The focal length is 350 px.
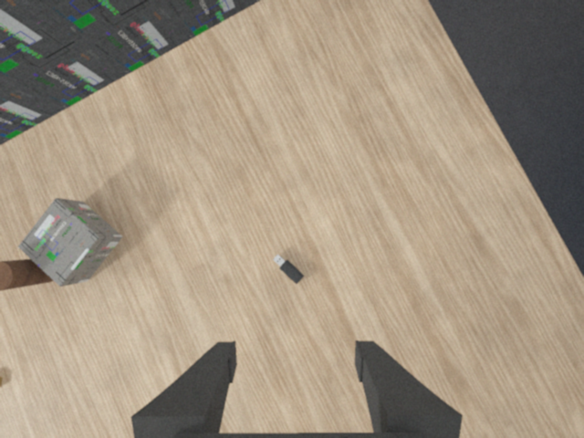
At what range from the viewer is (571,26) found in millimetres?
1255

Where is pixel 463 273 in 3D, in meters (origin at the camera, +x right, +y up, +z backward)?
(0.190, -0.060, -0.383)

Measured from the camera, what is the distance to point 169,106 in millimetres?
429

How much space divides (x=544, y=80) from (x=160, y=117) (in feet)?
4.63

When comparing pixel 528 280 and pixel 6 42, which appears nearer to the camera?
pixel 528 280

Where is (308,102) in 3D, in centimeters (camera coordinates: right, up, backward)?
(2.0, 13.8, -41.0)

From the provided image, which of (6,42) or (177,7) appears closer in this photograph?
(6,42)

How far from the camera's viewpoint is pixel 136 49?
2.840 feet

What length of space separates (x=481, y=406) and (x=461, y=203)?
0.725 feet

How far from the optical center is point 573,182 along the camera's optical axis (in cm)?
123.1

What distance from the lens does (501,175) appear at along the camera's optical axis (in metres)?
0.38

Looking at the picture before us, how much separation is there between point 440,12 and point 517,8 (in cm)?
27.6

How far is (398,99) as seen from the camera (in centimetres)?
39.9

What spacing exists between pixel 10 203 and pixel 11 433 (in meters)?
0.29

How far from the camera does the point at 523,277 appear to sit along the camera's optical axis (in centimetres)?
37.6

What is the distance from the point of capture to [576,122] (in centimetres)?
123.9
